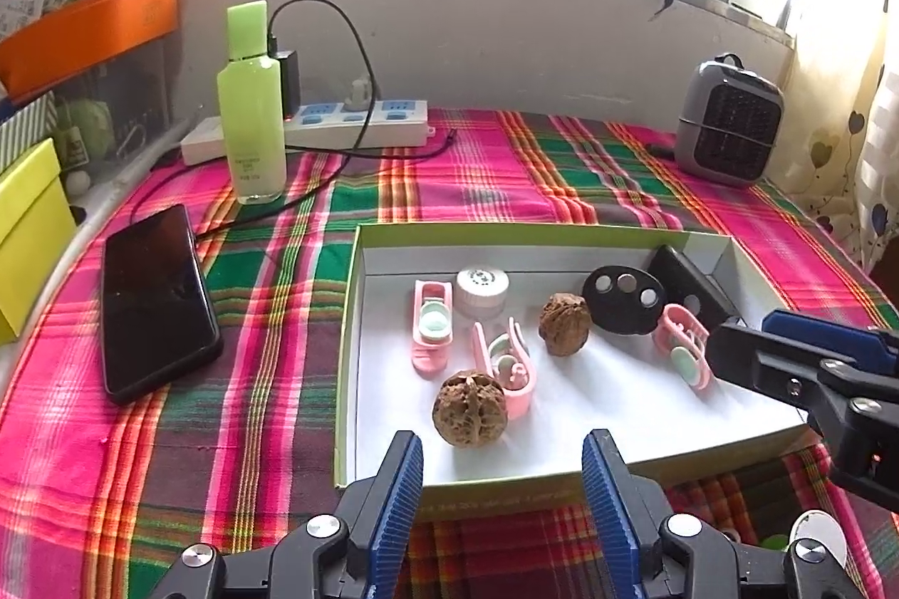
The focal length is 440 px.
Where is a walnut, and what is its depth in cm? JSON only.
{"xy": [467, 412], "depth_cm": 15.7}
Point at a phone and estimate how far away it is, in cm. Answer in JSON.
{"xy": [159, 319], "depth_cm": 18.8}
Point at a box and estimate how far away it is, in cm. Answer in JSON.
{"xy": [673, 435], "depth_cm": 19.4}
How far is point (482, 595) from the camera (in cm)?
13.7
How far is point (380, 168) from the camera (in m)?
0.343
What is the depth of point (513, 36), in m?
0.489
